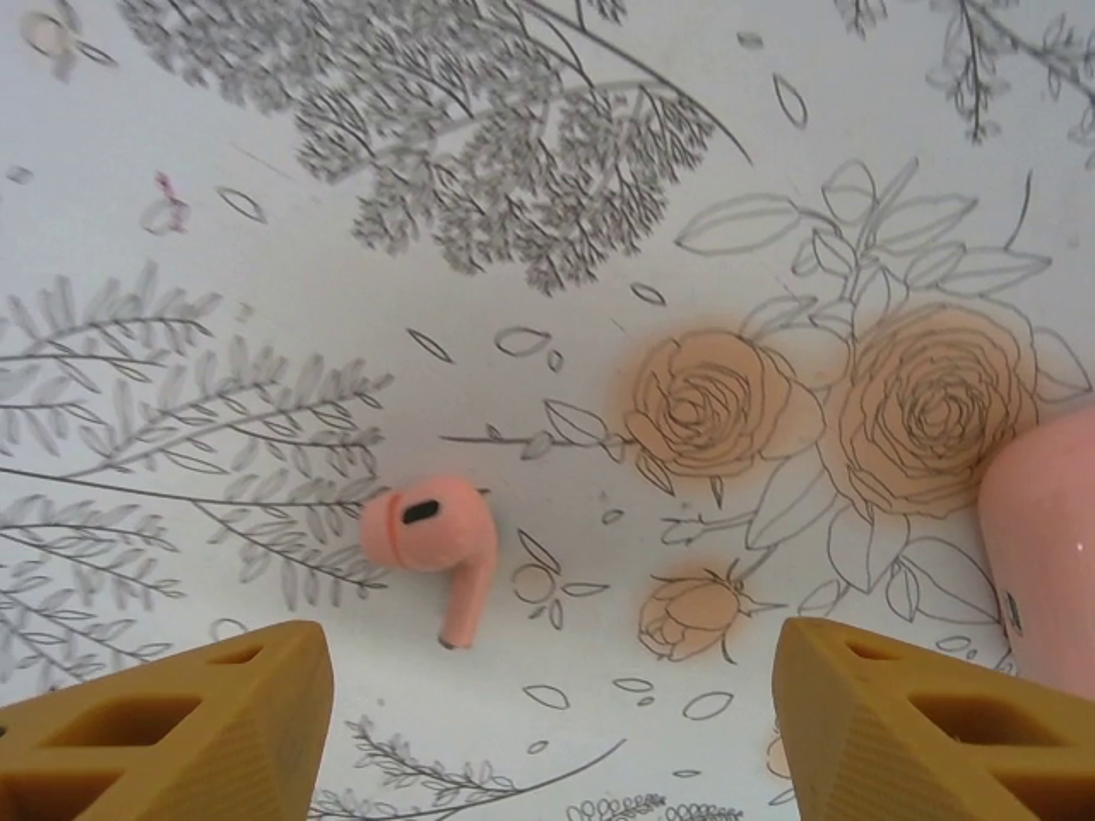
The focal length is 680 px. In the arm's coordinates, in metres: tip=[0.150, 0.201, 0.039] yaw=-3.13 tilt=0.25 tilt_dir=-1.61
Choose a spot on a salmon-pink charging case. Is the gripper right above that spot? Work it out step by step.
Salmon-pink charging case: at (1035, 503)
Going straight down, the gripper lands at: (550, 566)
Error right in the image: about 0.078 m
Error up in the image: about 0.016 m
Image right, in the arm's axes = (cos(yaw), sin(yaw)) = (cos(-3.13), sin(-3.13)) = (-1.000, -0.012)
Image up, in the arm's axes = (-sin(yaw), cos(yaw)) = (0.012, -1.000)
Move = error right * image right + error up * image up = 0.078 * (-1.000, -0.012) + 0.016 * (0.012, -1.000) = (-0.078, -0.017) m
Target = tip + move = (0.150, 0.201) + (-0.078, -0.017) = (0.072, 0.184) m
Distance to move = sqrt((-0.078)^2 + (-0.017)^2) = 0.080 m
Lined up (within 0.02 m)? 0.080 >= 0.02, so no
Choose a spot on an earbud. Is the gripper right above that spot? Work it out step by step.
Earbud: at (432, 525)
Going straight down, the gripper lands at: (550, 566)
Error right in the image: about -0.019 m
Error up in the image: about 0.012 m
Image right, in the arm's axes = (cos(yaw), sin(yaw)) = (cos(-3.13), sin(-3.13)) = (-1.000, -0.012)
Image up, in the arm's axes = (-sin(yaw), cos(yaw)) = (0.012, -1.000)
Move = error right * image right + error up * image up = -0.019 * (-1.000, -0.012) + 0.012 * (0.012, -1.000) = (0.019, -0.012) m
Target = tip + move = (0.150, 0.201) + (0.019, -0.012) = (0.169, 0.189) m
Distance to move = sqrt(0.019^2 + (-0.012)^2) = 0.022 m
Lined up (within 0.02 m)? 0.022 >= 0.02, so no
